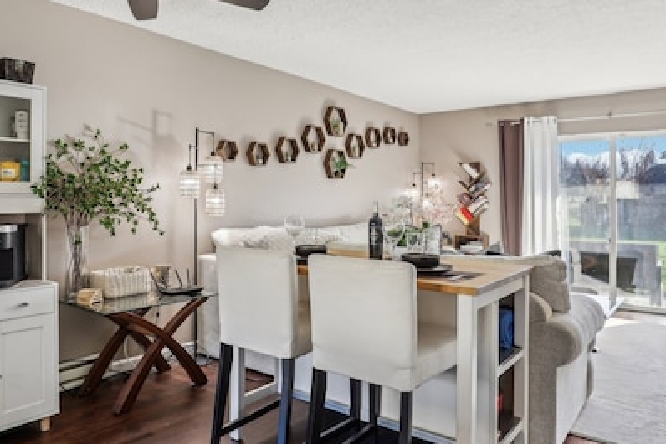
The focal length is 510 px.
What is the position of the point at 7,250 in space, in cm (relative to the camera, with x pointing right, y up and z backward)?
(-175, -15, -264)

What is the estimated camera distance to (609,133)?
621 centimetres

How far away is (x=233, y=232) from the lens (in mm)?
4156

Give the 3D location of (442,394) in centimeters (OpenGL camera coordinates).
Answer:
(53, -84, -255)

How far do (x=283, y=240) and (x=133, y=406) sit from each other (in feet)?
5.25

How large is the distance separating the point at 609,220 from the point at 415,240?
15.8 feet

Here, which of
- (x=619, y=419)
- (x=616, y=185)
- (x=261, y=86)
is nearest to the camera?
(x=619, y=419)

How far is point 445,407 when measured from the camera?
256 cm

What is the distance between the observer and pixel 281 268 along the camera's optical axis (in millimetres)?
2170

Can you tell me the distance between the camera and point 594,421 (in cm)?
311

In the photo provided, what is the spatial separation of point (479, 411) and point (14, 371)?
7.65 feet

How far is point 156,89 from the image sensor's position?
12.6 ft

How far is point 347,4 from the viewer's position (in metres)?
3.26

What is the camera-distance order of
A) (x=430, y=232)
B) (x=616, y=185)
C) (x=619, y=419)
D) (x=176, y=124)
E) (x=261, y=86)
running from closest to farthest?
(x=430, y=232), (x=619, y=419), (x=176, y=124), (x=261, y=86), (x=616, y=185)

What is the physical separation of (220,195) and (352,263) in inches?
96.0

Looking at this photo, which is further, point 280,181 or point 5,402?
point 280,181

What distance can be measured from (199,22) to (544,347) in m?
3.04

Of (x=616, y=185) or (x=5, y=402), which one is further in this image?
(x=616, y=185)

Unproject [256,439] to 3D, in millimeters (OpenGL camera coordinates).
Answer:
(-411, -1153, -2719)

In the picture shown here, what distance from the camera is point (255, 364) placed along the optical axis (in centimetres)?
379

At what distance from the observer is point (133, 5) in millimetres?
2446

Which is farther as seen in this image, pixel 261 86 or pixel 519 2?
pixel 261 86

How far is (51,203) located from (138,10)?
1.34 meters
